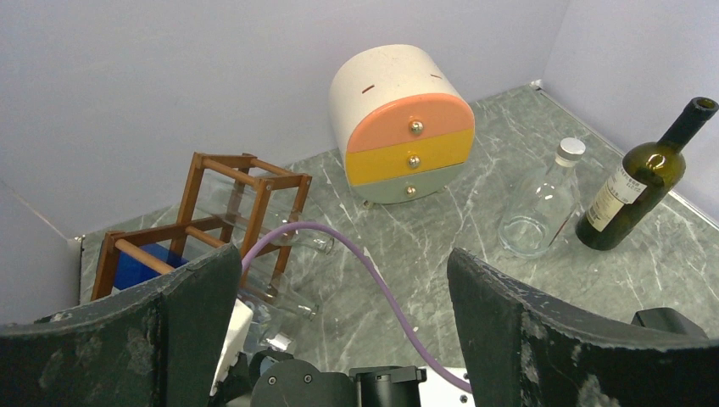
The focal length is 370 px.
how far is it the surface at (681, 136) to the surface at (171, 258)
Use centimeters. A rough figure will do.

72

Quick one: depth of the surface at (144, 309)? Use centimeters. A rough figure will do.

8

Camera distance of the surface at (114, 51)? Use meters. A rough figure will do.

0.55

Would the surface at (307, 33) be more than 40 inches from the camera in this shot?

No

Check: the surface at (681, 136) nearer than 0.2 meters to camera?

No

